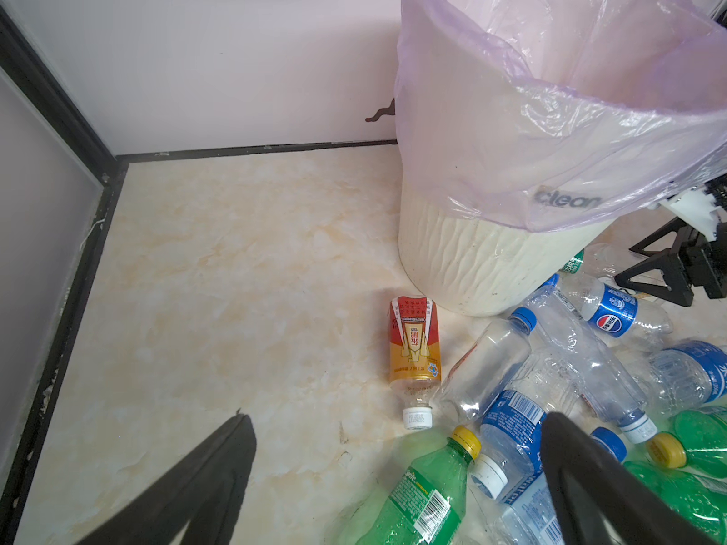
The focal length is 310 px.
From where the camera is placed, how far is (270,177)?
21.05 inches

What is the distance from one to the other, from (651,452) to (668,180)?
29.5 cm

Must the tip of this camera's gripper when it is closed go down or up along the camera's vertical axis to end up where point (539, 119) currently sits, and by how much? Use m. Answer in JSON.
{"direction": "up", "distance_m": 0.128}

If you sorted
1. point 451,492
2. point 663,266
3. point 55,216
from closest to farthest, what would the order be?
point 451,492, point 663,266, point 55,216

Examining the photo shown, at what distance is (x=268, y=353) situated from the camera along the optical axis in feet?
1.272

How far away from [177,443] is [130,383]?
0.089 metres

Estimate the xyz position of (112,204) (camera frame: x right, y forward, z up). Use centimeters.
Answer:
(-37.6, 50.2, 9.9)

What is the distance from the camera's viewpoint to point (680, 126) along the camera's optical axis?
0.152m

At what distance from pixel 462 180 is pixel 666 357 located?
35.3 cm

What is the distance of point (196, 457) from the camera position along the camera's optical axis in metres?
0.080

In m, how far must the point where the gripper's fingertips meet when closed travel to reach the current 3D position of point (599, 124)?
0.185

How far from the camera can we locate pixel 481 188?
22.2 cm

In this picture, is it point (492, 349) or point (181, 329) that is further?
point (181, 329)

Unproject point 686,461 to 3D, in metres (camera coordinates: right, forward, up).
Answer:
(0.337, 0.292, -0.184)

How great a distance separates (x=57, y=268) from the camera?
0.464 meters

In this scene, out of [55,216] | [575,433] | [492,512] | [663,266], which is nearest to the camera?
[575,433]

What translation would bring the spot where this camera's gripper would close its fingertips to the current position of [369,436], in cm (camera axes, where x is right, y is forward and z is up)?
(-0.1, 24.8, -12.1)

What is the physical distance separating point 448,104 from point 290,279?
1.011ft

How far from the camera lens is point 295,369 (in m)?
0.378

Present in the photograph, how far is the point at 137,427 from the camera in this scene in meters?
0.349

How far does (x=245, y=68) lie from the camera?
1.605 feet

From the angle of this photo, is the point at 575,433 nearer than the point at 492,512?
Yes

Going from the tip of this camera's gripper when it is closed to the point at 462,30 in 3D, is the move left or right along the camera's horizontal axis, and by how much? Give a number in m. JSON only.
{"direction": "right", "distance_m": 0.050}

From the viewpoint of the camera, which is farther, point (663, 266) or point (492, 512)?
point (663, 266)

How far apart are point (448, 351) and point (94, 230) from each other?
56.5cm

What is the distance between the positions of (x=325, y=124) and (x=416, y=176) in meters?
0.382

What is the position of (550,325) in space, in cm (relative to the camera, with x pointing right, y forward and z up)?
(23.9, 36.7, -6.3)
